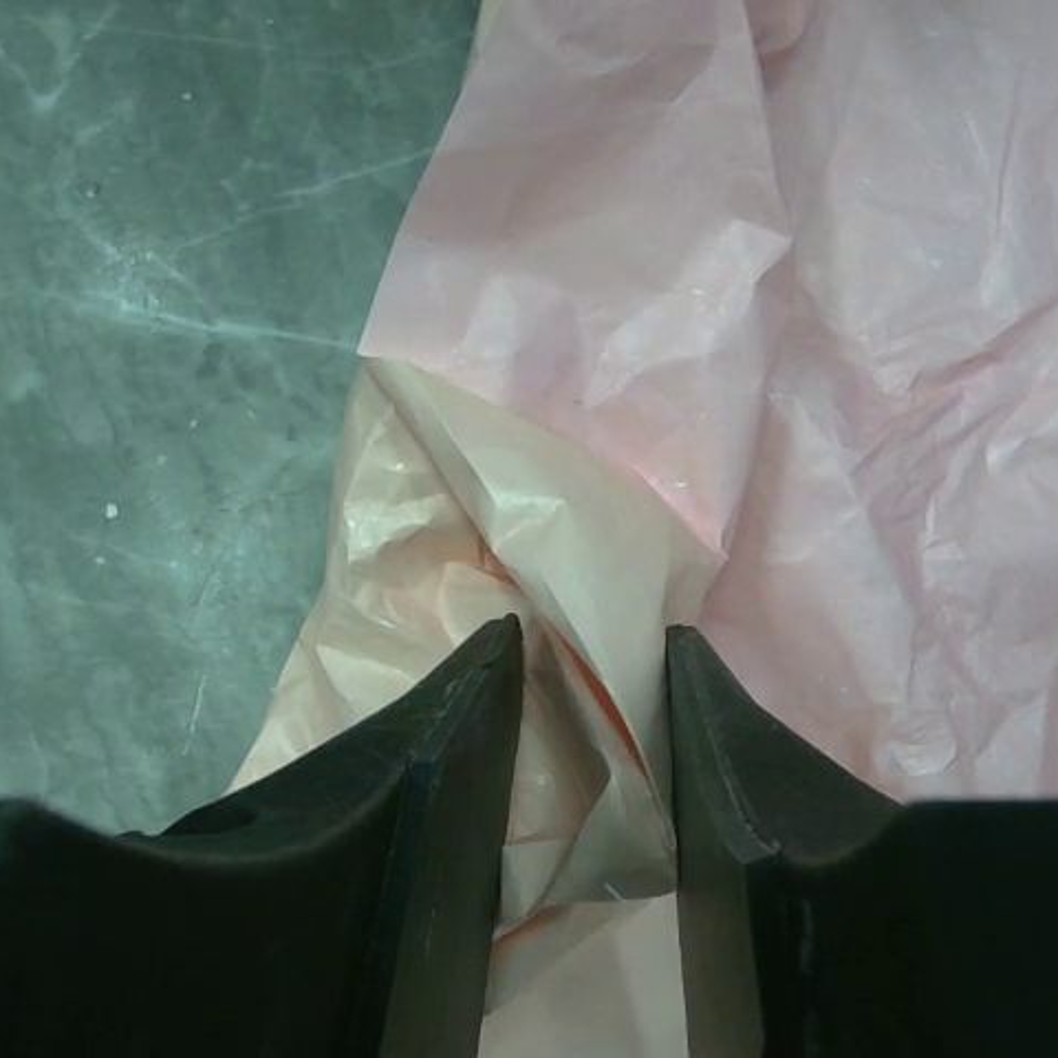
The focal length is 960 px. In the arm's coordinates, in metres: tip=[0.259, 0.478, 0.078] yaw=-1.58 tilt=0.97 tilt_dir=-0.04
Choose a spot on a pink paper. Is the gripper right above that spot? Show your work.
Pink paper: pixel (955, 336)
Where the gripper would land: (588, 644)
Offset right in the picture ~ 0.082 m
Offset up in the picture ~ 0.068 m
Picture right, in the arm's axes = (cos(yaw), sin(yaw)) = (cos(-1.58), sin(-1.58)) = (-0.009, -1.000)
Picture up, in the arm's axes = (-sin(yaw), cos(yaw)) = (1.000, -0.009)
Move = offset right * picture right + offset up * picture up = 0.082 * (-0.009, -1.000) + 0.068 * (1.000, -0.009) = (0.067, -0.083) m
New position = tip + move = (0.259, 0.478) + (0.067, -0.083) = (0.326, 0.395) m
Length of the move = sqrt(0.067**2 + (-0.083)**2) = 0.107 m
Lined up (within 0.02 m)? 0.107 >= 0.02, so no
